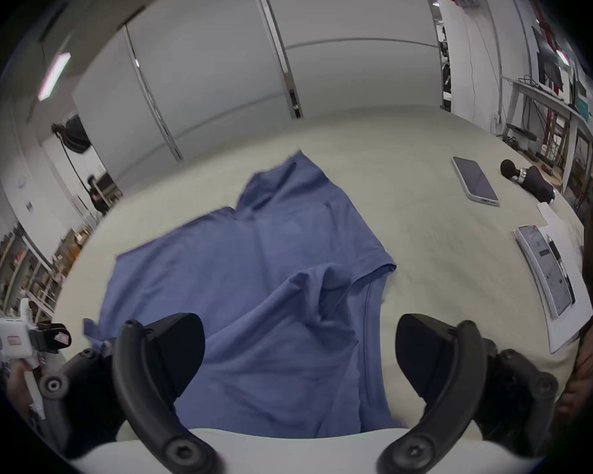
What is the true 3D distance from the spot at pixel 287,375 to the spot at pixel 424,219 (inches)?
10.2
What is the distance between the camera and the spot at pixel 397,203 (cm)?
25.8
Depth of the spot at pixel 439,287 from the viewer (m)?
0.164
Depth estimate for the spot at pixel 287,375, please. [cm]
14.9
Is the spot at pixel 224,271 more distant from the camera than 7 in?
Yep.
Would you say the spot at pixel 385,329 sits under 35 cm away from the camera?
Yep.
